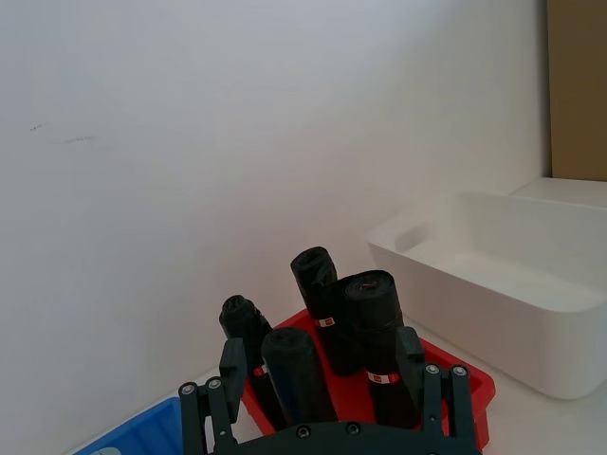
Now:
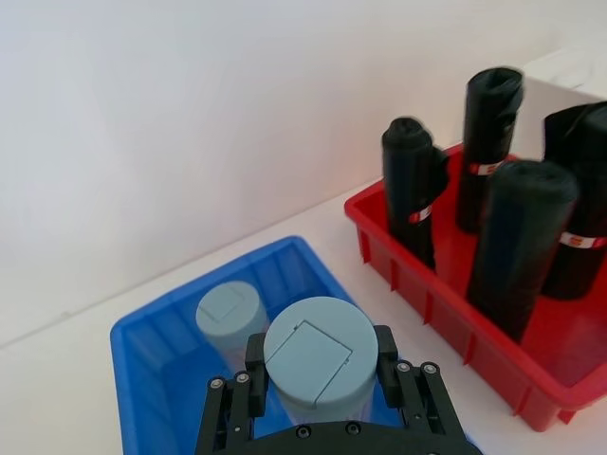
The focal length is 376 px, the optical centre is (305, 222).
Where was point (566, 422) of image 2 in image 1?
out of view
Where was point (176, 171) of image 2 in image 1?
[86, 350]
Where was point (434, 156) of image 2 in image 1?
[257, 322]
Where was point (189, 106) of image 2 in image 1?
[95, 298]
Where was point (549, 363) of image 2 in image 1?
out of view
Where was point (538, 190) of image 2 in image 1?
[282, 351]
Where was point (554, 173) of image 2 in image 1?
[293, 337]
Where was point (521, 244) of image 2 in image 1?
[290, 391]
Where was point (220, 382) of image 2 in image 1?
on the gripper
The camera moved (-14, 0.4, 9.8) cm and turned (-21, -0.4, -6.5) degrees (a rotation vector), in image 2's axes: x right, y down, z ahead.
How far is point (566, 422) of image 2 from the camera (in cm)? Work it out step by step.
Same point in image 1: out of view, so can't triangulate
Depth by eye ≈ 25.1 cm
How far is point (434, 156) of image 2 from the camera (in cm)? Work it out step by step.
Same point in image 1: (257, 322)
Lens distortion: small
Without the rotation = (257, 322) rotated by (21, 0.4, 6.5) degrees = (258, 176)
Parallax in x = 258 − 434 = -176 px
Pixels from centre = 258 − 305 = -47 px
Depth = (focal length × move right − pixels from centre × move ahead) / parallax = (376 × (-14) − (-47) × 9.8) / (-176) = (-5264 − (-460.6)) / (-176) = -4803.4 / (-176) = 27.3 cm
